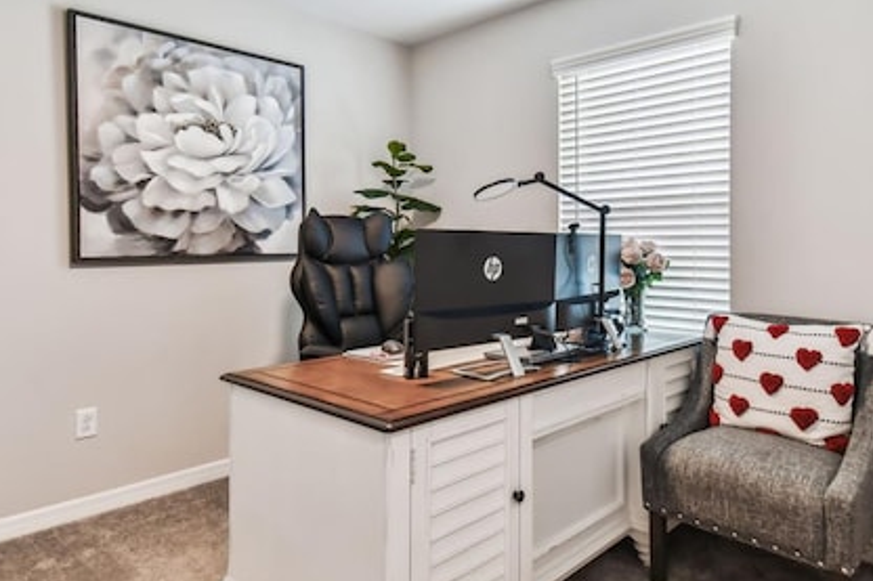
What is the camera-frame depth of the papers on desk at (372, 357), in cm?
213.9
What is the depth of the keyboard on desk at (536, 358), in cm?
211.6
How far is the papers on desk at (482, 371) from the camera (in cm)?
191.2
